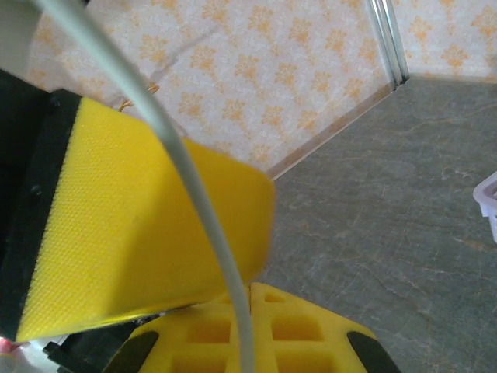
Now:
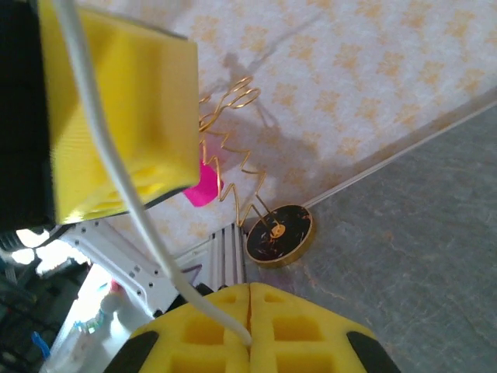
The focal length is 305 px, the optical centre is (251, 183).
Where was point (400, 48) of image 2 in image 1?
[292, 59]
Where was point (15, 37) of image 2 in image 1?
moved
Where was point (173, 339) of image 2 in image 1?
on the gripper
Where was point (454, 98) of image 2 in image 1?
[344, 104]
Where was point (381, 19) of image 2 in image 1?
[272, 33]
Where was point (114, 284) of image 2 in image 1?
[6, 345]
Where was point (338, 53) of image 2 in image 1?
[238, 63]
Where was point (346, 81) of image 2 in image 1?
[249, 90]
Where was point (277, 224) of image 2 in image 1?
hidden
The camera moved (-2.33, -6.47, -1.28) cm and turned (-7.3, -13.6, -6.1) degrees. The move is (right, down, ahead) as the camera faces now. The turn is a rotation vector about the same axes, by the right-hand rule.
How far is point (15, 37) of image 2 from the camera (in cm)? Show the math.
Match in image 1: it moved, so can't triangulate
Depth: about 8.4 cm
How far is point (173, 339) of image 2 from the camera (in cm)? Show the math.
Match in image 1: it moves with the camera, so can't triangulate
Depth: about 6.1 cm
